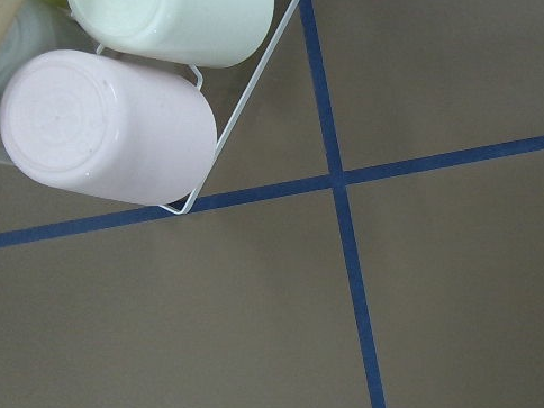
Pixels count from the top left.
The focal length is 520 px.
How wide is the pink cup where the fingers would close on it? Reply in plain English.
5.9 centimetres or so.

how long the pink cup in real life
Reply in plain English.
Estimated 10.0 centimetres.

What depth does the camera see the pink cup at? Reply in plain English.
It's roughly 21.2 centimetres from the lens.

